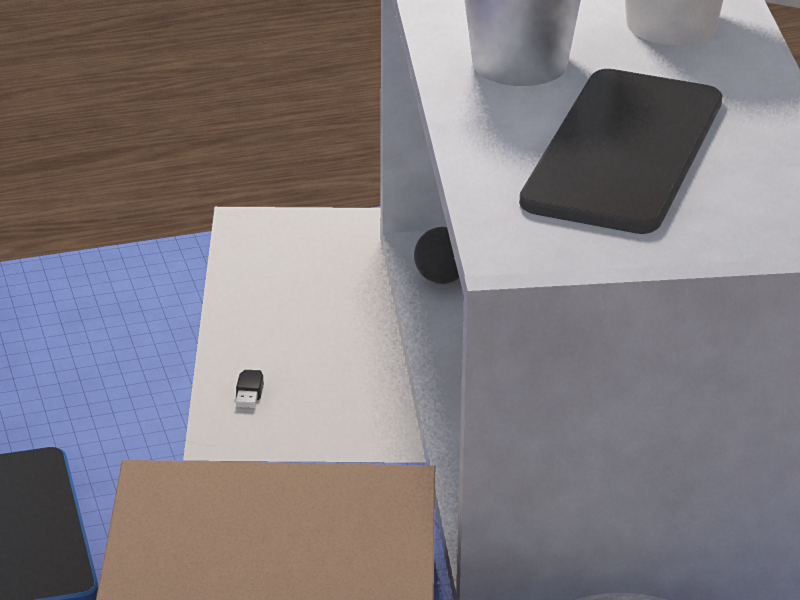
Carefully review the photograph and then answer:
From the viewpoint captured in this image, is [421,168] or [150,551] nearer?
[150,551]

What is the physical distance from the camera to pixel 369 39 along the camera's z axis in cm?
383.4

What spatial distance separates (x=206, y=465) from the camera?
56.06 inches

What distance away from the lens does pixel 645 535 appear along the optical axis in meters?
1.384

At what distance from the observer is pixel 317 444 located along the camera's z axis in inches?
61.00

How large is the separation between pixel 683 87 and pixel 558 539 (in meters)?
0.270

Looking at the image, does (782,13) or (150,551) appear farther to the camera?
(782,13)

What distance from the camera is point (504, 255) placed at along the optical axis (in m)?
1.312

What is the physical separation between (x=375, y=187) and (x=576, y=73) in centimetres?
200.1

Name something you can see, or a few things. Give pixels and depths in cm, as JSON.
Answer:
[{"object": "USB stick", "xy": [249, 388], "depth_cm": 158.3}, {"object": "ball", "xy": [436, 256], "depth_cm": 165.1}]

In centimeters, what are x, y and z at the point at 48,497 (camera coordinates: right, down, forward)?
(-20.6, 11.6, 149.1)

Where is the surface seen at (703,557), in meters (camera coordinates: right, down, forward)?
(0.166, 0.141, 1.397)

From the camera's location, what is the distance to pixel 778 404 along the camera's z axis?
1345mm

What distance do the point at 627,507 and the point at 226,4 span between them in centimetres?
264.6

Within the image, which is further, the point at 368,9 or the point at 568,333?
the point at 368,9

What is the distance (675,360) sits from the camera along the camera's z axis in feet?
4.336

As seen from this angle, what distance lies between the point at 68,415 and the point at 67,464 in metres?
0.061

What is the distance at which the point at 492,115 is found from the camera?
56.48 inches
